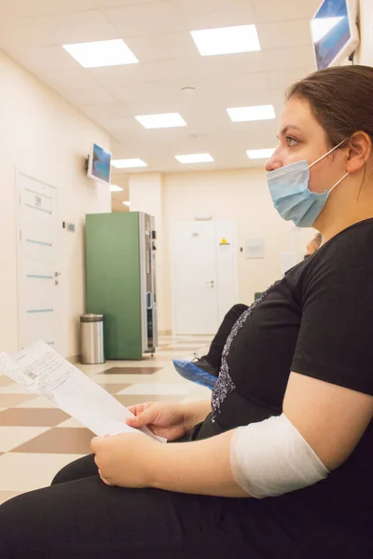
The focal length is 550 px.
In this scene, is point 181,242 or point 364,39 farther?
point 181,242

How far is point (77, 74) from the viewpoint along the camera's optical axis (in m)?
5.86

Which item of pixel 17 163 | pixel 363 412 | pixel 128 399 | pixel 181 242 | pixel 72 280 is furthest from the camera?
pixel 181 242

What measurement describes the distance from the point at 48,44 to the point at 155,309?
340cm

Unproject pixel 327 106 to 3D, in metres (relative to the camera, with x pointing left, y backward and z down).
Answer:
(-0.21, -0.83, -0.26)

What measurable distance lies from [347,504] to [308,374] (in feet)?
0.69

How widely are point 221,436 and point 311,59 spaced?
5.73 m

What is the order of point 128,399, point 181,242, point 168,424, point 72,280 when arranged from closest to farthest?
point 168,424, point 128,399, point 72,280, point 181,242

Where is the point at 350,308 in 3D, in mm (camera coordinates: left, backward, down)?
(-202, -676, 36)

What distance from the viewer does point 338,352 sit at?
2.18ft

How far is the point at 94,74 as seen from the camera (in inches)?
229

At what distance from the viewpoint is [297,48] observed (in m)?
5.47

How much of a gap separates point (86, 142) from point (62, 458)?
5.41m

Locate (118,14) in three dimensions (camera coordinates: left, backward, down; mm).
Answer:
(573, -4652, -2250)

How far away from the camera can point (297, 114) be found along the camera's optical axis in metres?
0.87

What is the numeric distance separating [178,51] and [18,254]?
2543mm

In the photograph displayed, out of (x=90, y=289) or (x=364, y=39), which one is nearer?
(x=364, y=39)

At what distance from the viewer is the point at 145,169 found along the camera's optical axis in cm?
1028

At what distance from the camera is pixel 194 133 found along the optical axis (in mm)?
8102

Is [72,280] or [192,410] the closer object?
[192,410]

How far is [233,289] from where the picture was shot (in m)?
10.5

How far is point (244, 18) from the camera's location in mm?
4816

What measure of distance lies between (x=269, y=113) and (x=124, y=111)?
193cm
